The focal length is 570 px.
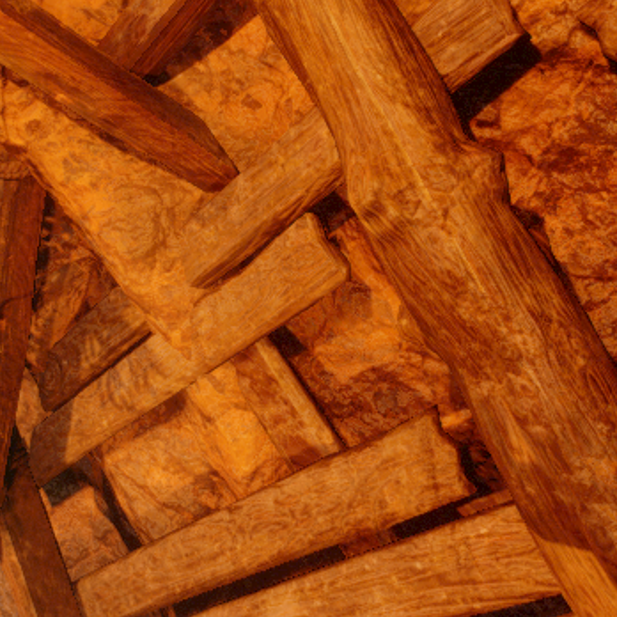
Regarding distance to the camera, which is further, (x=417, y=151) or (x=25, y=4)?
(x=25, y=4)

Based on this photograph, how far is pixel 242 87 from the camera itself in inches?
81.5

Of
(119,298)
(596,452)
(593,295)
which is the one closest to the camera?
(596,452)

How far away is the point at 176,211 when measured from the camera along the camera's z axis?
7.16 feet

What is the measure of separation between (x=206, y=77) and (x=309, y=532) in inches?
65.6

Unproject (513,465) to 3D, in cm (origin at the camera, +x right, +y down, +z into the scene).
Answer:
(46, 34, 131)

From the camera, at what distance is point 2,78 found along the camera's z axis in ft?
6.29

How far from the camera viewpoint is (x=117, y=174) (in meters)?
2.12

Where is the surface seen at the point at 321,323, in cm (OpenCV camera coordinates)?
(6, 4, 221)

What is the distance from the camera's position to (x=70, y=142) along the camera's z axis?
2.06 metres

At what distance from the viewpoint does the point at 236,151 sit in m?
2.13

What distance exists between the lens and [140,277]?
219 centimetres

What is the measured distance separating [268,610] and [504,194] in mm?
1735

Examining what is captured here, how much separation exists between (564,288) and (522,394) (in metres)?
0.26

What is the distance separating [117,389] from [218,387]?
0.54 m

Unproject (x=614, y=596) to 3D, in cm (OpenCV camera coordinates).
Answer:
(64, 58, 125)

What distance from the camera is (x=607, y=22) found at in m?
1.25

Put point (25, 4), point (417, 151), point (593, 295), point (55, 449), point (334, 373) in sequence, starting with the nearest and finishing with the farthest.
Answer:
point (417, 151) < point (593, 295) < point (25, 4) < point (334, 373) < point (55, 449)

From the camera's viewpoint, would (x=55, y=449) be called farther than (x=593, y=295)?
Yes

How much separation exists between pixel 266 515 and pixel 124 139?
1415 mm

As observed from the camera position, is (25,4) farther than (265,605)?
No

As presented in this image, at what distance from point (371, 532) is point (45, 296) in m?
1.82

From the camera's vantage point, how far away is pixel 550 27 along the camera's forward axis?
140 centimetres
